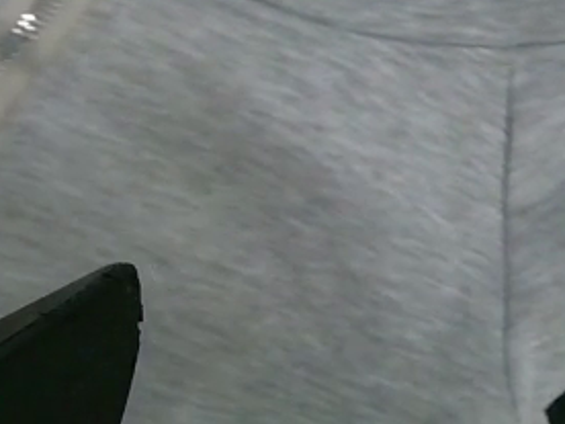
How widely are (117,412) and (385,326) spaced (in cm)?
11.1

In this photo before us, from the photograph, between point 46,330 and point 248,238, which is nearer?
point 46,330

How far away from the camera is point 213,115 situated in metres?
0.217

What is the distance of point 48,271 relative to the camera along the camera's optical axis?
0.223 m

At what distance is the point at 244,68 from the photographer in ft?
0.705

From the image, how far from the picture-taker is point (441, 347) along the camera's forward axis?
0.790ft

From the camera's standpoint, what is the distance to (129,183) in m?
0.218

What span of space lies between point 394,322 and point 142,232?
0.077 metres

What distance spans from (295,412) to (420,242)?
0.197 ft

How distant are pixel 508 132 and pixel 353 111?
0.048m

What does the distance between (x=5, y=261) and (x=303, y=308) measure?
0.079m

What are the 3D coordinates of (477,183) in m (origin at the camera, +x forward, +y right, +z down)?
(0.236, 0.058, -0.008)

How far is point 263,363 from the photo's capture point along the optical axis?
0.231m

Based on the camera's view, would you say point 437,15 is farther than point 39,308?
Yes

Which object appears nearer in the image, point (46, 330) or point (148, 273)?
point (46, 330)

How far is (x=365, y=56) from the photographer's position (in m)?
0.221

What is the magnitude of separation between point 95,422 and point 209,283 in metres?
0.094

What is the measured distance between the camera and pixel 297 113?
22.1 centimetres

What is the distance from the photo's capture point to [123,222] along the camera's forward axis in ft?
0.724

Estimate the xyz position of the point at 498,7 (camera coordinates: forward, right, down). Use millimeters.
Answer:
(222, 61, -58)

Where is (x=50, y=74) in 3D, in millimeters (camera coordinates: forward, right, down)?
(210, -57, -34)
